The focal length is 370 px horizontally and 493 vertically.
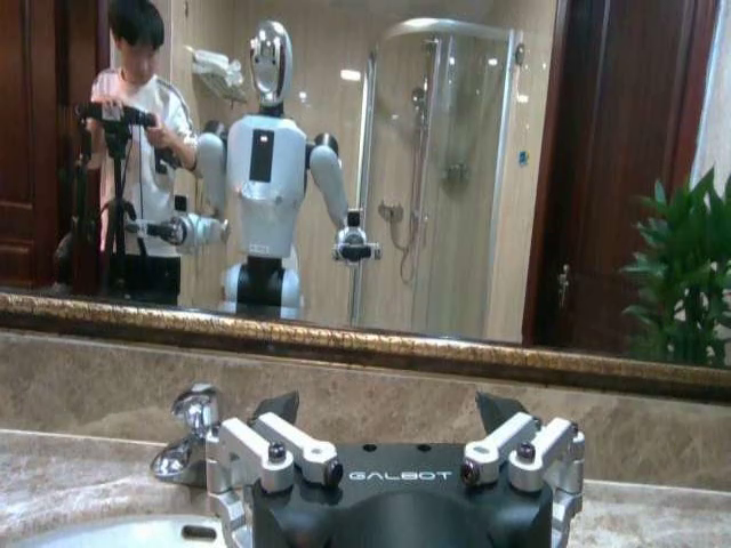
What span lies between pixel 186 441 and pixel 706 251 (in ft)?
3.215

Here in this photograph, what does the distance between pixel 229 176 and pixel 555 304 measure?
4.702ft

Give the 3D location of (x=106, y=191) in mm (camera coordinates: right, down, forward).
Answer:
(-1076, -264, 1492)

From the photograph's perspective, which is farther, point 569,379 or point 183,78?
point 183,78

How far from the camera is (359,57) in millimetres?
2669

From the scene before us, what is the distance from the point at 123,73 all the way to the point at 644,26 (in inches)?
78.07

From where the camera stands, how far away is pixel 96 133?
1439 millimetres

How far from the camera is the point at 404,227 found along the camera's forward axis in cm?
267.1

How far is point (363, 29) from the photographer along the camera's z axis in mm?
2667

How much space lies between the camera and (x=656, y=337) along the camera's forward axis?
0.829m

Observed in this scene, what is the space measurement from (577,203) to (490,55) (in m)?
1.013

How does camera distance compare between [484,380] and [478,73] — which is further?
[478,73]

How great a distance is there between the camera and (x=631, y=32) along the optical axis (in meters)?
1.362

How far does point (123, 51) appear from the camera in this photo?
1446 millimetres

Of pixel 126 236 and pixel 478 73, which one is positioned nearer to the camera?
pixel 126 236

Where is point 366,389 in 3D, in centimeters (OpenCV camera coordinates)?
(-0.6, 13.8, 60.4)

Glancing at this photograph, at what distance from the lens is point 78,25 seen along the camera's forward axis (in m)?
1.728

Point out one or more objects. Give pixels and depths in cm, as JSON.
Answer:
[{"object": "counter", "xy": [645, 521], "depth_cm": 55.1}]
